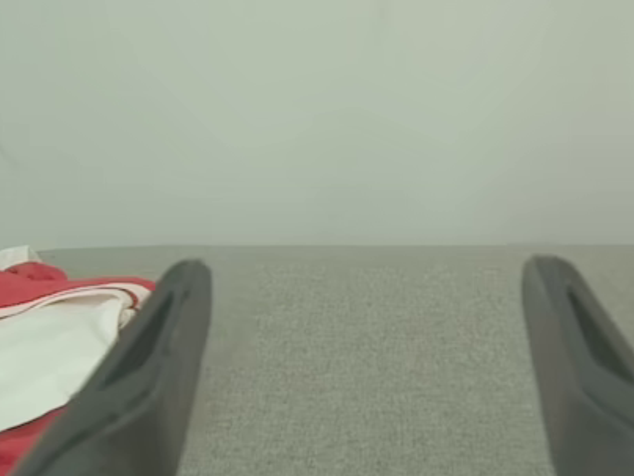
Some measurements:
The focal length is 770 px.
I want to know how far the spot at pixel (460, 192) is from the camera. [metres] about 0.64 m
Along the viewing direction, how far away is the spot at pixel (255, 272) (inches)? about 18 in
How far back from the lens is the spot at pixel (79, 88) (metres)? about 0.63 m
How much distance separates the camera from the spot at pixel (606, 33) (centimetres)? about 58 cm
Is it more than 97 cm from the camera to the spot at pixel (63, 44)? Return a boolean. false
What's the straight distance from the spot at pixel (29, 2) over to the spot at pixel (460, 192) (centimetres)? about 38 cm
